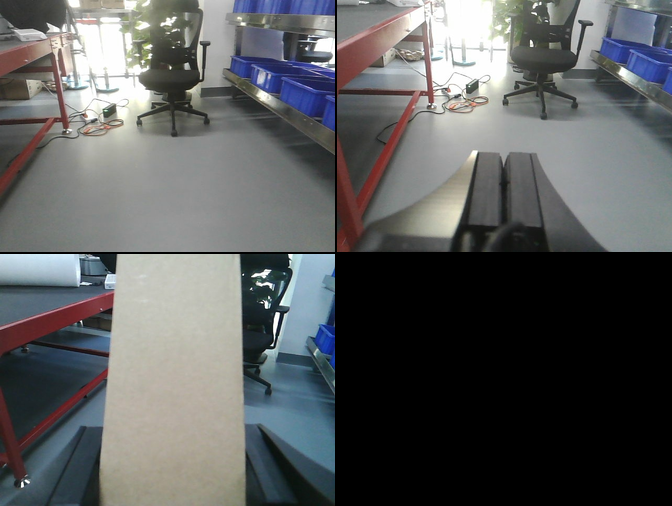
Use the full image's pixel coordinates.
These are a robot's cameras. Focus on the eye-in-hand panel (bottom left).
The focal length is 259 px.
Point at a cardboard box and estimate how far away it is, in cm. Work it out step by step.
Pixel: (173, 386)
Edges: (108, 380), (243, 380)
Span in the image = 243 - 108 = 135 px
Real span ~ 4.4 cm
Distance = focal length * real span / span in the image = 259 * 4.4 / 135 = 8.4 cm
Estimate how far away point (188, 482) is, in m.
0.080
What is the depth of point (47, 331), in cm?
126.9
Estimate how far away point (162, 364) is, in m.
0.084
